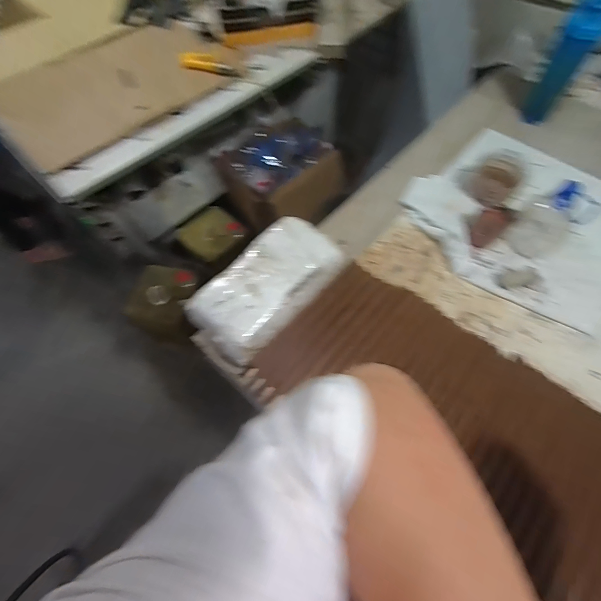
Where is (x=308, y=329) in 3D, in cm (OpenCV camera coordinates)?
(1.4, 4.8, 50.3)

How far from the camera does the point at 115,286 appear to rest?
194.6cm

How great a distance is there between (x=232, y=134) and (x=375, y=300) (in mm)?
1198

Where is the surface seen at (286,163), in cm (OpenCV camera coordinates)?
(-5.7, -61.5, 147.1)

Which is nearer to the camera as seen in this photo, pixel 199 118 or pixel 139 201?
pixel 199 118

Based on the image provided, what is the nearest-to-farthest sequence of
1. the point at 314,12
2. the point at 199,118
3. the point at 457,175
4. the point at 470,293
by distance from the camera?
the point at 470,293 < the point at 457,175 < the point at 199,118 < the point at 314,12

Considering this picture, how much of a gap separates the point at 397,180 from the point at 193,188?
39.62 inches

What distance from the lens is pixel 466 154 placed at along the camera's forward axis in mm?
741

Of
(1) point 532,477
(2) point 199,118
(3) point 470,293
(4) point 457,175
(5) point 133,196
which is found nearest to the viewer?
(1) point 532,477

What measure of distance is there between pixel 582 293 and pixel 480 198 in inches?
11.13

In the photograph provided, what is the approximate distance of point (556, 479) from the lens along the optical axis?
39.0 cm

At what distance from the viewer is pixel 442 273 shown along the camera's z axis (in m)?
0.600

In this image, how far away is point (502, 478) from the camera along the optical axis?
0.397 meters

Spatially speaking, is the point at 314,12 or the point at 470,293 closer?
the point at 470,293

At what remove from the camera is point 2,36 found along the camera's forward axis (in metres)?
1.309

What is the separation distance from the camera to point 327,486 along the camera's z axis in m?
0.134

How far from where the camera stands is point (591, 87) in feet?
2.910

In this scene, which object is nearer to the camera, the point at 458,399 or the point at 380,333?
the point at 458,399

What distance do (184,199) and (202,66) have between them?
53.4 centimetres

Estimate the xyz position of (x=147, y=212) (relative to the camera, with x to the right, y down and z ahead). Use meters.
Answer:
(-0.631, -0.363, 1.382)

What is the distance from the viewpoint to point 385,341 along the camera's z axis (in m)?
0.500

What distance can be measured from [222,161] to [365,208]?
0.957 m

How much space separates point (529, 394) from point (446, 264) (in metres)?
0.273
